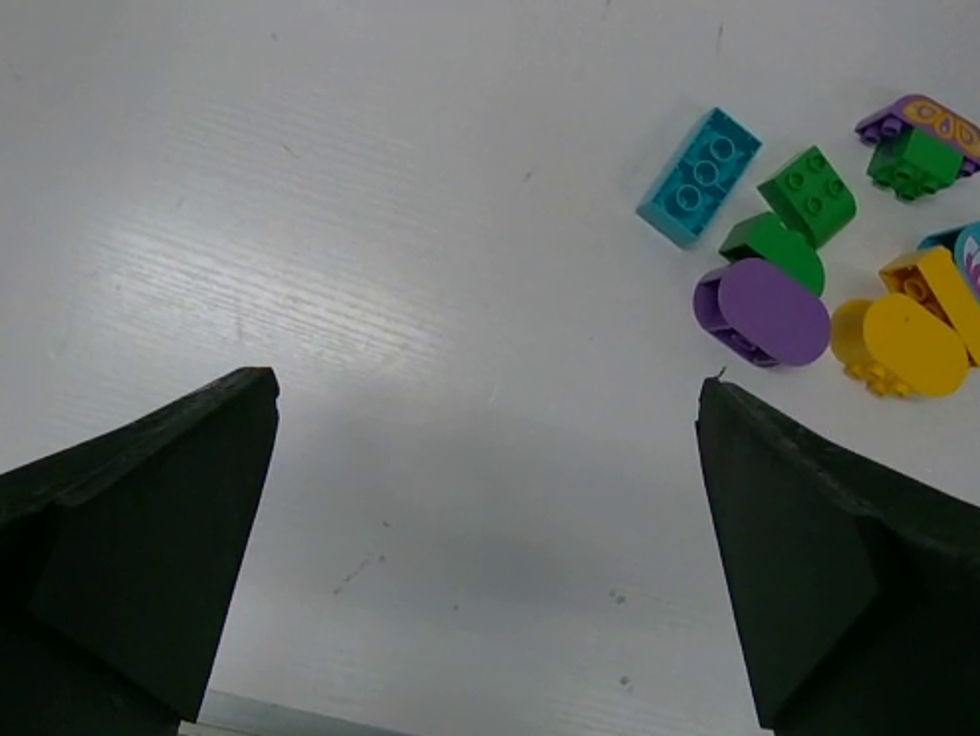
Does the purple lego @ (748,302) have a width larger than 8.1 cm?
Nope
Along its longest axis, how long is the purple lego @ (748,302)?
6.5 cm
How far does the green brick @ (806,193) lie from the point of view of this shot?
39.9 cm
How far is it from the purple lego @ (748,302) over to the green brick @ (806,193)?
7.2 cm
